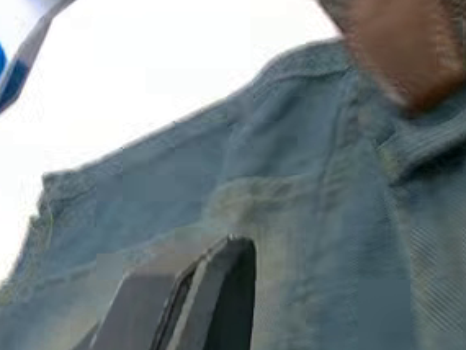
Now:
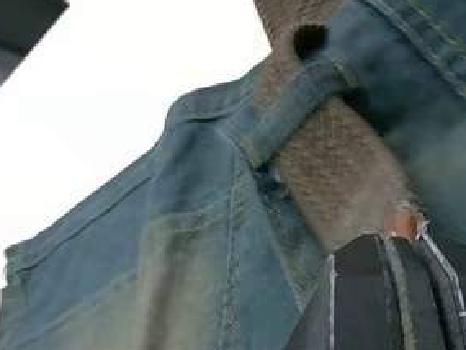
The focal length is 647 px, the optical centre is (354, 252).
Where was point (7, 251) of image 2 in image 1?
[45, 177]
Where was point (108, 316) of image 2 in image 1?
hidden
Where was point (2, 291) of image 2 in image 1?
[31, 220]
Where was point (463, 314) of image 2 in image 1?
on the gripper
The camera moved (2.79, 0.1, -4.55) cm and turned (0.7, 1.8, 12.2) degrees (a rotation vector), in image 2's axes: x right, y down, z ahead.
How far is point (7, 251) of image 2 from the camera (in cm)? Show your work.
In image 1: (45, 177)
Lens distortion: small
Corrected for the turn = (45, 177) rotated by (-0.7, -1.8, -12.2) degrees = (12, 254)
Disparity in x = 12 - 7 = 5 px, too small to triangulate
Estimated depth: about 42.5 cm
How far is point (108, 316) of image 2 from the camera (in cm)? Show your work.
In image 1: hidden, so can't triangulate
Estimated depth: about 29.6 cm
